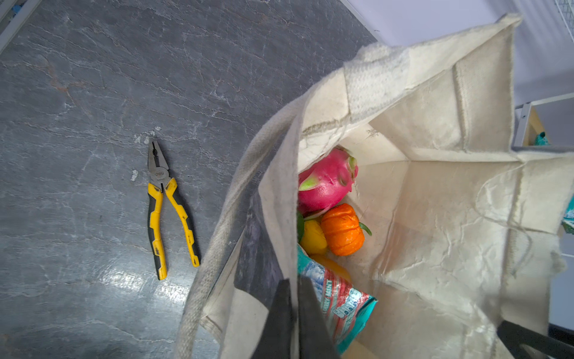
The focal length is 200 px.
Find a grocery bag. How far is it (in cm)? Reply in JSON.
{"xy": [461, 203], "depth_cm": 22.6}
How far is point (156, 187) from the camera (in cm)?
27.4
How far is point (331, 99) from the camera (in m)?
0.10
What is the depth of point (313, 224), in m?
0.31
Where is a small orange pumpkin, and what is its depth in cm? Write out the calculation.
Position in the image: (341, 226)
Edges: (327, 242), (358, 219)
Apparent size = sqrt((358 - 327)^2 + (242 - 219)^2) = 39 px
True size ≈ 5.5 cm
Depth = focal length * true size / apparent size = 200 * 5.5 / 39 = 28.2 cm
